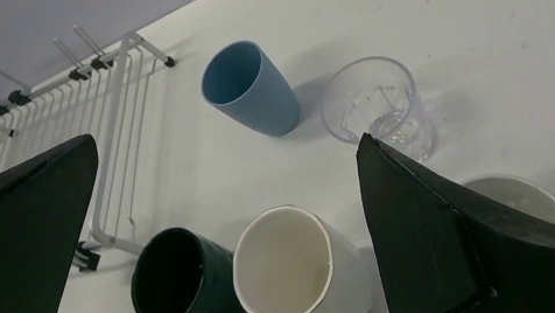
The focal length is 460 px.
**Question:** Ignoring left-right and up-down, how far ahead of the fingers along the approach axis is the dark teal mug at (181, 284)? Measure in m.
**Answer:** Roughly 0.065 m ahead of the tips.

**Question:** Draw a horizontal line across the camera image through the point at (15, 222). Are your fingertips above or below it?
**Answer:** In the camera image, the fingertips are above the point at (15, 222).

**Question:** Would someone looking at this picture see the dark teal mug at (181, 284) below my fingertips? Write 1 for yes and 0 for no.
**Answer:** 1.

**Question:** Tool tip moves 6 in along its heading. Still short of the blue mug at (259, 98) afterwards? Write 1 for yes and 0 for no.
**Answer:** 1

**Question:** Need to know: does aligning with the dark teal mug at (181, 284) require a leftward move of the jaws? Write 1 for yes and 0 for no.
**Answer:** 1

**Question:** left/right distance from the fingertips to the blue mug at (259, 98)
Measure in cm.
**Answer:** For the blue mug at (259, 98): 2.2 cm to the right.

